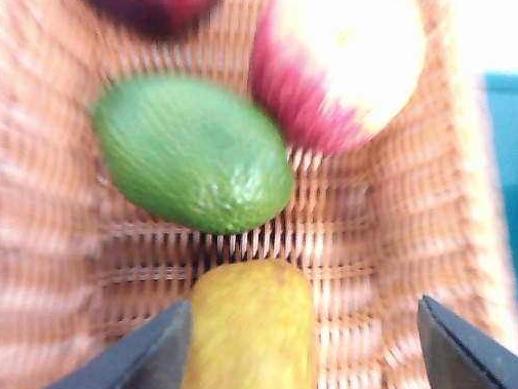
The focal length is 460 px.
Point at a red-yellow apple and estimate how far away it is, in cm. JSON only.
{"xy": [341, 51], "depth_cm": 17.8}
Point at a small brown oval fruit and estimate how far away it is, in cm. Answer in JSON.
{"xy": [247, 348], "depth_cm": 16.3}
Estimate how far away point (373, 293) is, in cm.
22.3
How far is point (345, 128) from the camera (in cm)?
18.5
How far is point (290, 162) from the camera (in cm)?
19.5
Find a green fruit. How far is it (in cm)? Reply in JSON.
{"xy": [192, 153], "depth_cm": 17.6}
